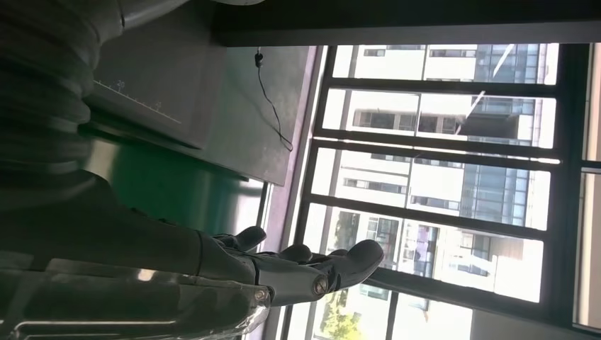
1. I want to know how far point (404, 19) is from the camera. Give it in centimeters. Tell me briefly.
Estimated at 33.9cm.
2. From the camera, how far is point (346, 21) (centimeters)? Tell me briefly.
About 36.3cm.
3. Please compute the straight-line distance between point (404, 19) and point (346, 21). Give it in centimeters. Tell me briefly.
Around 6.4cm.
